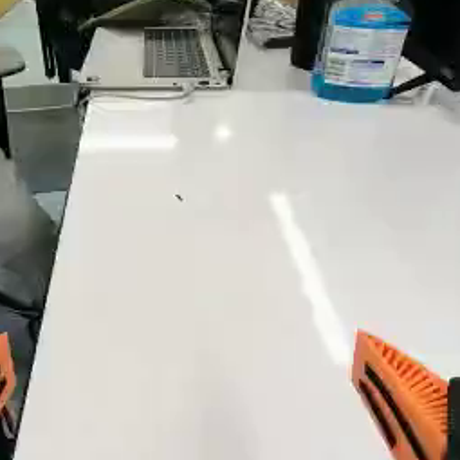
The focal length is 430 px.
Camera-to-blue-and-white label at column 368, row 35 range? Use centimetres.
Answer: 54.8
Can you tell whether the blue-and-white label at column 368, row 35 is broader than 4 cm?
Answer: Yes
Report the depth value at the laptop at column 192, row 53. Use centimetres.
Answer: 71.0
